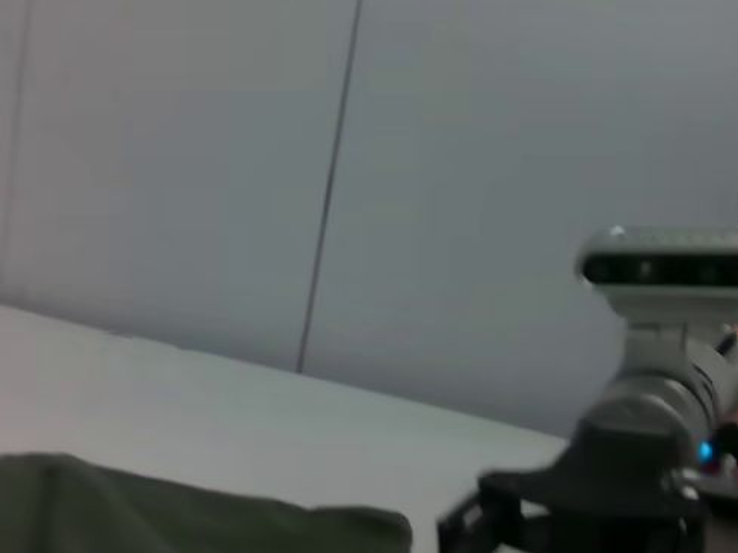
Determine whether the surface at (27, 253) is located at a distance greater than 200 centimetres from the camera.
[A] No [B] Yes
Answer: [A] No
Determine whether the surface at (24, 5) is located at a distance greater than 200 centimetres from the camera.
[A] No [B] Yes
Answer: [A] No
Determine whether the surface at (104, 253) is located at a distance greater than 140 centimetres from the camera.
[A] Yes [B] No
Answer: [B] No
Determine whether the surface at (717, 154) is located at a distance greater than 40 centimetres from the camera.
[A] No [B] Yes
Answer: [B] Yes
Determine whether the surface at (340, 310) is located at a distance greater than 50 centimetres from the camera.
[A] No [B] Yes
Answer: [B] Yes
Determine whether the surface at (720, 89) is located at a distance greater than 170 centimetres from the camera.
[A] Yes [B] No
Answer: [B] No
